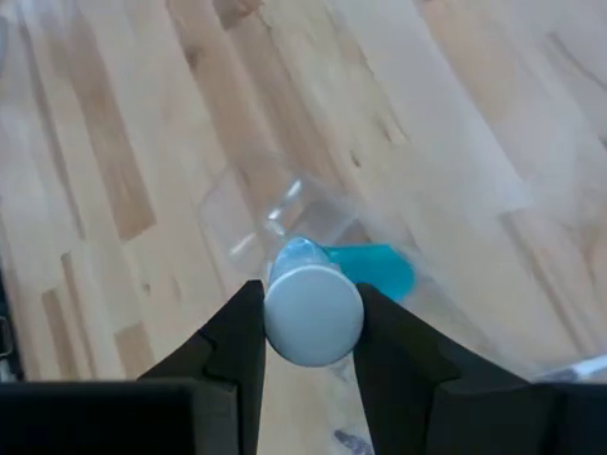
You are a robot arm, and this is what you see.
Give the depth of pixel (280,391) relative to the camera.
Roughly 30.2 centimetres from the viewpoint.

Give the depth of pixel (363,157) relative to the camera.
Roughly 29.1 centimetres from the viewpoint.

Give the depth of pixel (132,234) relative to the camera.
Roughly 36.9 centimetres from the viewpoint.

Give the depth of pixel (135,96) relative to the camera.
Roughly 37.8 centimetres from the viewpoint.

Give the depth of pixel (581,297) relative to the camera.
Roughly 24.0 centimetres from the viewpoint.

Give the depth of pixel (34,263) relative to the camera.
Roughly 41.9 centimetres from the viewpoint.

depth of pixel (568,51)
Its depth is about 25.0 centimetres.

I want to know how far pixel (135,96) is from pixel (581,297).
My estimate is 37.9 centimetres.

